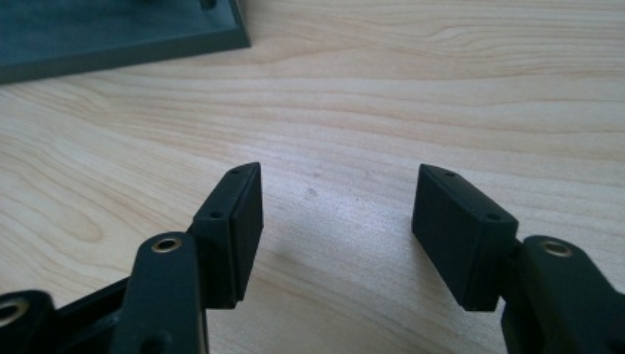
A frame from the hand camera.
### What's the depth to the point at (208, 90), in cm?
16.5 cm.

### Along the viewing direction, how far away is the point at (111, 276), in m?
0.119 m.

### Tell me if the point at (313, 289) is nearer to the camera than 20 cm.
Yep.

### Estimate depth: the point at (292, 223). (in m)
0.119 m.

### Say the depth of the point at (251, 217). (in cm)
8.7 cm.

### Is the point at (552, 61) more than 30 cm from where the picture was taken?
Nope.

